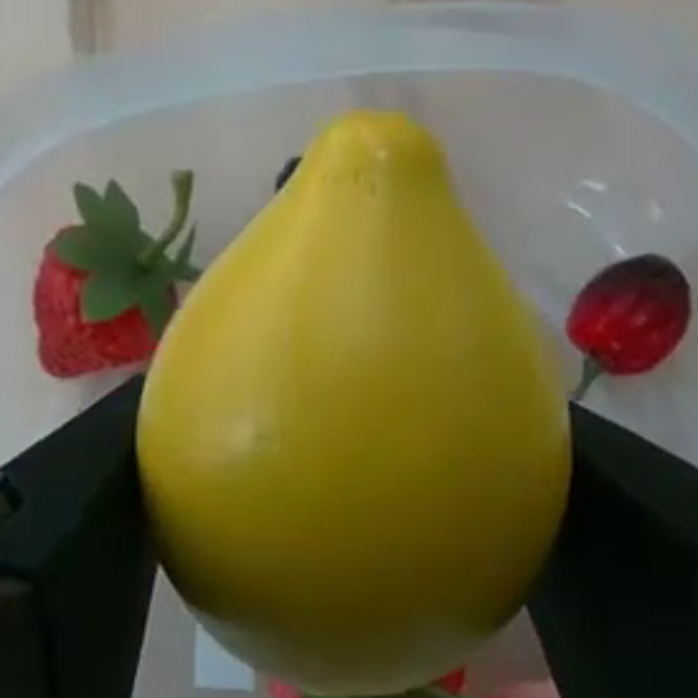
the yellow lemon est. width - 0.04 m
nearest pick (the yellow lemon, the red strawberry) - The yellow lemon
